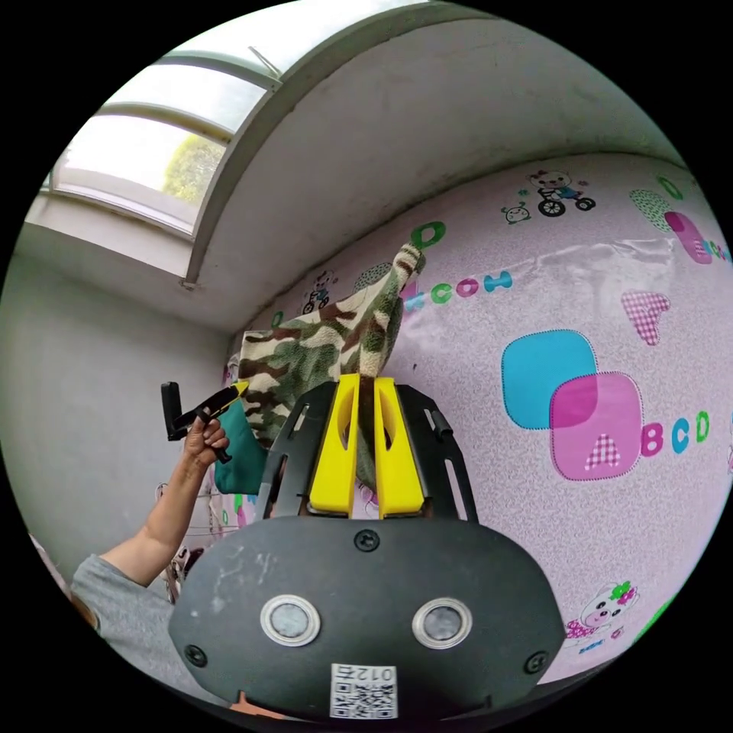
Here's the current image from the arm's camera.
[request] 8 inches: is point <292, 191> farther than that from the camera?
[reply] yes
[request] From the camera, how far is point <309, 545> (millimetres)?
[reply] 41 millimetres
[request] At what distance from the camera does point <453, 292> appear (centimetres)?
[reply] 38.4 centimetres
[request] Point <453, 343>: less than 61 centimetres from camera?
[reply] yes
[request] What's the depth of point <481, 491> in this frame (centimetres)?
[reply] 27.1 centimetres
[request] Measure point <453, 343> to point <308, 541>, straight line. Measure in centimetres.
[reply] 37.4 centimetres
